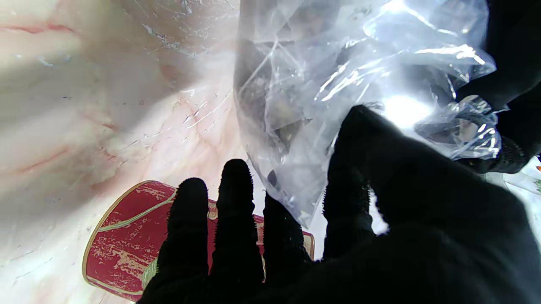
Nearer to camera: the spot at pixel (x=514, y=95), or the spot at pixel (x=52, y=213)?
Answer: The spot at pixel (x=514, y=95) sits closer.
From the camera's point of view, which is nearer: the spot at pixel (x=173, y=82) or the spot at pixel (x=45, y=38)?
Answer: That's the spot at pixel (x=45, y=38).
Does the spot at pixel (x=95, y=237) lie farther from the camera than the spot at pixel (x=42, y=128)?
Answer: Yes
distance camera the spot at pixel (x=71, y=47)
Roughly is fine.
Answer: Looks like 125 mm.
